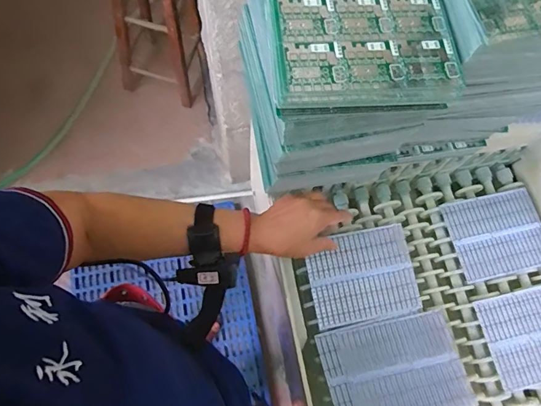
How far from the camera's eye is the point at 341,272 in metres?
0.537

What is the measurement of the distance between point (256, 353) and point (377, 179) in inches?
36.10

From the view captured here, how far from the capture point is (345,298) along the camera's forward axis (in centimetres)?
53.0

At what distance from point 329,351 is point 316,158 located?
0.857 feet

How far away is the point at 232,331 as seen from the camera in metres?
1.347

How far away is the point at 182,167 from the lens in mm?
1499

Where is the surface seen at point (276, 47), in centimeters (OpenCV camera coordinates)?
(0.5, -12.1, 30.5)

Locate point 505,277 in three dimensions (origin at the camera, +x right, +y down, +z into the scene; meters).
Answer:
(0.338, 0.108, 0.555)

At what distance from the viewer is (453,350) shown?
50.3 cm

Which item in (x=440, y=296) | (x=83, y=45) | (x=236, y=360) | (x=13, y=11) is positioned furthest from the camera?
(x=83, y=45)

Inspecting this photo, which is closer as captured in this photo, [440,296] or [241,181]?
[440,296]

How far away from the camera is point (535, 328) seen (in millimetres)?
530

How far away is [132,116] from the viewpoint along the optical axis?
1.558 metres

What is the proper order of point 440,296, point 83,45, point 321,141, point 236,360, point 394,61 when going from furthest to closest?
1. point 83,45
2. point 236,360
3. point 440,296
4. point 321,141
5. point 394,61

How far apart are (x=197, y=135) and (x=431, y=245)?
1.168 meters

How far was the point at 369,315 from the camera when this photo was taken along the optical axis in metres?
0.523

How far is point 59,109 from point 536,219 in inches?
81.65

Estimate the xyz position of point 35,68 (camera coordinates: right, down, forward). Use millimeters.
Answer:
(-1102, -631, 1877)

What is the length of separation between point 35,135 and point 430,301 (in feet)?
6.699

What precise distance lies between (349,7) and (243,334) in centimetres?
120.0

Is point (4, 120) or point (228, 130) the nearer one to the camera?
point (228, 130)

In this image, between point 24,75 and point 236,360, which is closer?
point 236,360

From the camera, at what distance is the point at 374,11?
318 mm
